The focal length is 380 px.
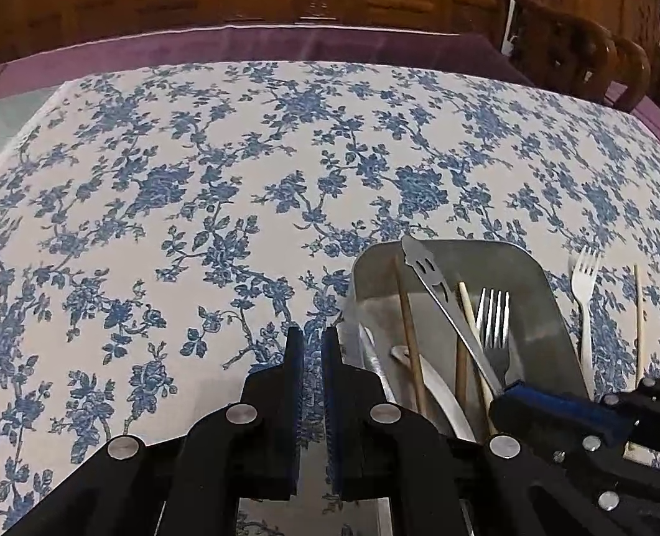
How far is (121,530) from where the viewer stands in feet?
0.16

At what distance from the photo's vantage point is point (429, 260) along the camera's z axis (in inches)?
8.99

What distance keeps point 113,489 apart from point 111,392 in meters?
0.17

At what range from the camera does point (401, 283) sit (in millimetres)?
242

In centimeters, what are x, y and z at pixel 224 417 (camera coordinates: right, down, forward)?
(-2.3, 3.4, 8.0)

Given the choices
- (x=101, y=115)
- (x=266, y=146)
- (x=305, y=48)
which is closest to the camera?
(x=266, y=146)

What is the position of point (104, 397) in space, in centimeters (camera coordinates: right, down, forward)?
(-13.4, 8.1, 19.3)

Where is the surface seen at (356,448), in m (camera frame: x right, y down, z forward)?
(0.006, 0.038, 0.075)

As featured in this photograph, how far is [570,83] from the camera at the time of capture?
2.229ft

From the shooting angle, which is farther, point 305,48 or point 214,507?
point 305,48

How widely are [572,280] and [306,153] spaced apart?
0.27 metres

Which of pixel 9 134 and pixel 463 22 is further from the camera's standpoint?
pixel 463 22

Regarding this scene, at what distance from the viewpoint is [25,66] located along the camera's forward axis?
0.79 m

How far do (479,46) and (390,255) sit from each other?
3.373ft

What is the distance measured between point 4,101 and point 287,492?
2.338 ft

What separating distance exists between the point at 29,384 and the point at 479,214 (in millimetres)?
374

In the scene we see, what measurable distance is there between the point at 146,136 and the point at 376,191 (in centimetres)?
24.6

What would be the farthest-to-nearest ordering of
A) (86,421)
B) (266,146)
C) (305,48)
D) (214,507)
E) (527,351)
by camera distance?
(305,48)
(266,146)
(527,351)
(86,421)
(214,507)

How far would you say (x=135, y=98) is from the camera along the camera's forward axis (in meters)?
0.41

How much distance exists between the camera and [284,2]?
0.91 m

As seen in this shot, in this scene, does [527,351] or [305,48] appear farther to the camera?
[305,48]

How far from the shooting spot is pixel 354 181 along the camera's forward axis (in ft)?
1.07

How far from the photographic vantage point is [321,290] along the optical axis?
10.07 inches
